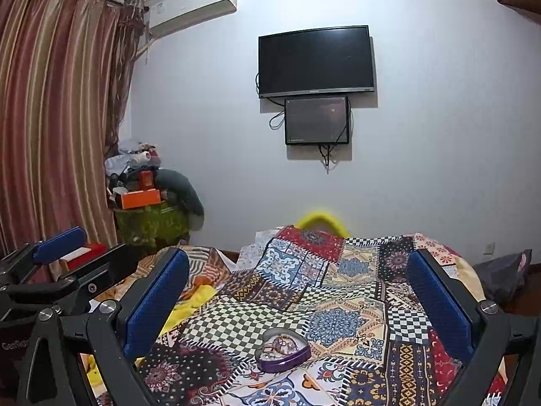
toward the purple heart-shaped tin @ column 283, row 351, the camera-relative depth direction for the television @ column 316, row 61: closer
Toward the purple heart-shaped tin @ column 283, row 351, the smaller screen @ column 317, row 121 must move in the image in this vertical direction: down.
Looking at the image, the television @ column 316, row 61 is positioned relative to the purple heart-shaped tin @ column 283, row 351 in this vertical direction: up.
